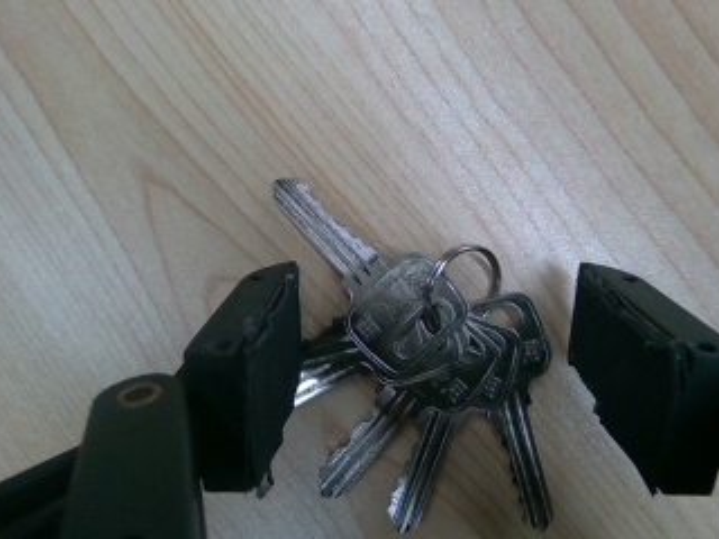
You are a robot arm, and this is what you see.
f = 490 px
From the camera's point of view, which is nearer: the spot at (207, 351) or the wooden table near (88, 135)? Answer in a sentence. Between the spot at (207, 351) and the wooden table near (88, 135), the one more in the foreground is the spot at (207, 351).
does the spot at (225, 394) exceed 10 centimetres in distance from the camera
Answer yes or no. no
Camera-to-spot at (160, 57) range? Answer in a sentence. The spot at (160, 57) appears at a camera distance of 11.5 centimetres.
Depth check: is the spot at (688, 320) in front of the spot at (470, 499) from the camera's point of view? Answer yes or no. yes
the depth at the spot at (610, 117)? Answer in a sentence. In this image, the depth of the spot at (610, 117) is roughly 10.6 centimetres.
